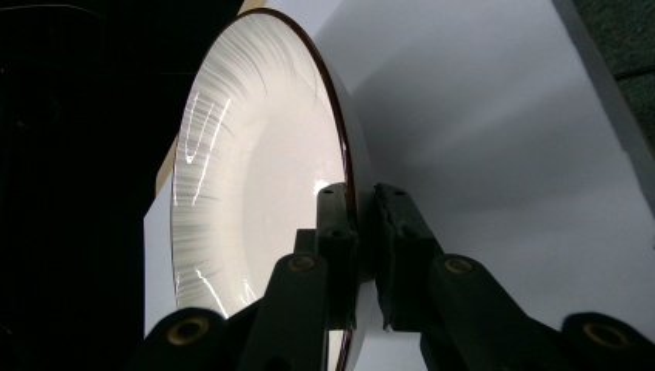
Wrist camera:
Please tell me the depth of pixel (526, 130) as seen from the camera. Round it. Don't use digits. five inches
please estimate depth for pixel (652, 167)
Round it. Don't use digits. four inches
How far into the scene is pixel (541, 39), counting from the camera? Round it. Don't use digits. five inches
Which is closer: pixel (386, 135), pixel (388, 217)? pixel (388, 217)
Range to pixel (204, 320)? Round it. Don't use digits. two inches
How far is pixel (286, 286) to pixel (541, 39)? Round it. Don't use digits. five inches
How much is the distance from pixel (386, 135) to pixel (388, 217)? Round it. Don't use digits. four inches
